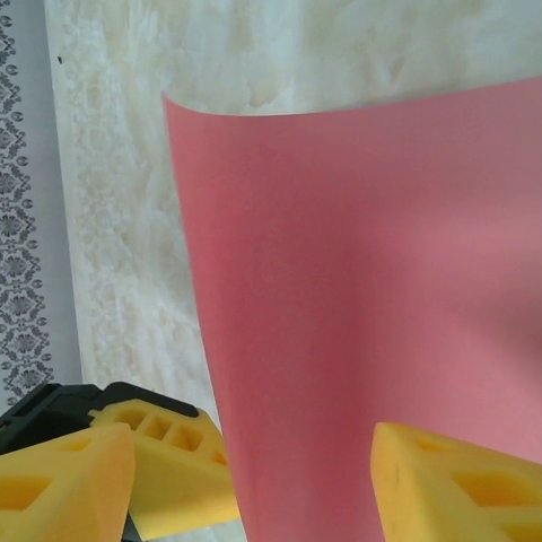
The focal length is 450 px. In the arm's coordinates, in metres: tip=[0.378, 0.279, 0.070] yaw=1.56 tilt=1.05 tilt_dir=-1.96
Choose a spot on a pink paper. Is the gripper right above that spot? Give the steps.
Pink paper: at (402, 260)
Going straight down, the gripper lands at: (432, 387)
Error right in the image ≈ -0.010 m
Error up in the image ≈ 0.035 m
Image right, in the arm's axes = (cos(yaw), sin(yaw)) = (cos(1.56), sin(1.56)) = (0.011, 1.000)
Image up, in the arm's axes = (-sin(yaw), cos(yaw)) = (-1.000, 0.011)
Move = error right × image right + error up × image up = -0.010 × (0.011, 1.000) + 0.035 × (-1.000, 0.011) = (-0.035, -0.010) m
Goal = tip + move = (0.378, 0.279) + (-0.035, -0.010) = (0.343, 0.269) m
Length of the move = √((-0.035)² + (-0.010)²) = 0.036 m
Lined up (within 0.02 m)? 0.036 ≥ 0.02, so no
